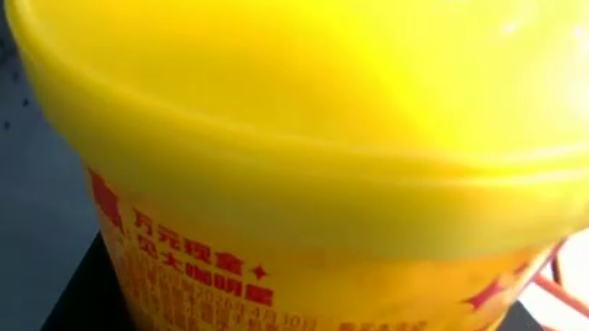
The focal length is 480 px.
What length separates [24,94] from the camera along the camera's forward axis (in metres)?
0.32

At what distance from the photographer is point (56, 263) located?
262 mm

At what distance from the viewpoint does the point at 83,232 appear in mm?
278

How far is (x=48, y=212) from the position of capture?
0.28 meters

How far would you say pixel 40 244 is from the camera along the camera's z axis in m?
0.27

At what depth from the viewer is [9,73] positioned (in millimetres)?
298

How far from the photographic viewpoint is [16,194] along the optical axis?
287mm

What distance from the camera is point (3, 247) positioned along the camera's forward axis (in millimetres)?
263

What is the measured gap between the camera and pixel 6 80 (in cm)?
29.7
